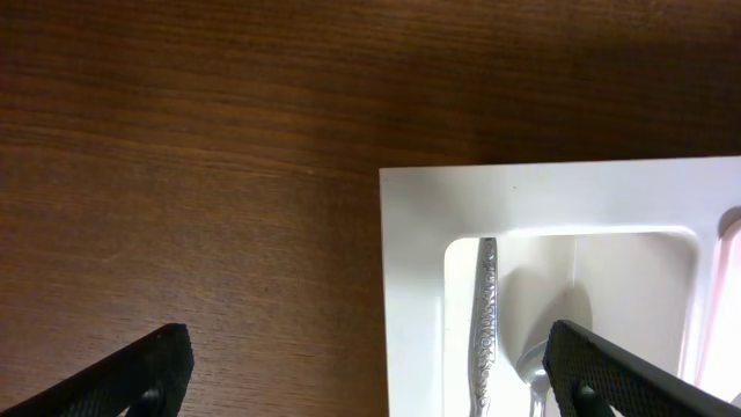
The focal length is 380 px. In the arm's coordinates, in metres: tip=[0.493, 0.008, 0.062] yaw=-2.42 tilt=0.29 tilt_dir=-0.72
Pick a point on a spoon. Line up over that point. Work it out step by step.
Spoon: at (530, 371)
Where the gripper would land: (376, 261)
Offset right in the picture ≈ 0.071 m
Offset up in the picture ≈ -0.051 m
Picture right, in the arm's axes = (cos(yaw), sin(yaw)) = (cos(-2.42), sin(-2.42)) = (-0.751, -0.661)
Picture up, in the arm's axes = (-sin(yaw), cos(yaw)) = (0.661, -0.751)
Move = offset right × picture right + offset up × picture up = 0.071 × (-0.751, -0.661) + (-0.051) × (0.661, -0.751) = (-0.087, -0.009) m
Target = tip + move = (0.493, 0.008) + (-0.087, -0.009) = (0.406, -0.001) m
Distance to move = √((-0.087)² + (-0.009)²) = 0.087 m
Already lined up (within 0.02 m)? 0.087 ≥ 0.02, so no
